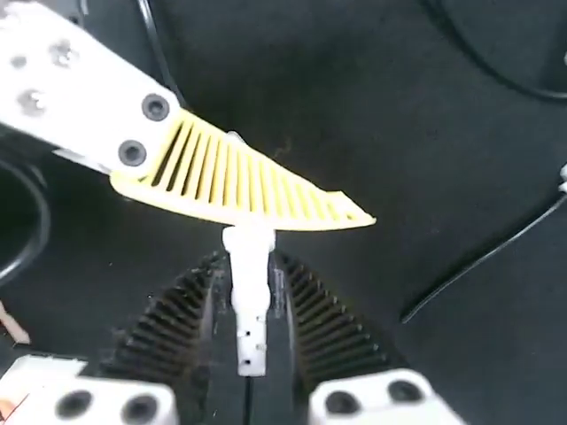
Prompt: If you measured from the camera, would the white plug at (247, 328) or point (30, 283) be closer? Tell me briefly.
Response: The white plug at (247, 328), by the look of it.

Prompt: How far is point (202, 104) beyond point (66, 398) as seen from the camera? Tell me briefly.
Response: Just about 151 millimetres.

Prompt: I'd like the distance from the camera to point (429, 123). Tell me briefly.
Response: Roughly 239 millimetres.

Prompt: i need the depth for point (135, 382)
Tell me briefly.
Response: Its depth is about 79 millimetres.

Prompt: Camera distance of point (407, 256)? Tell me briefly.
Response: That's 265 millimetres.

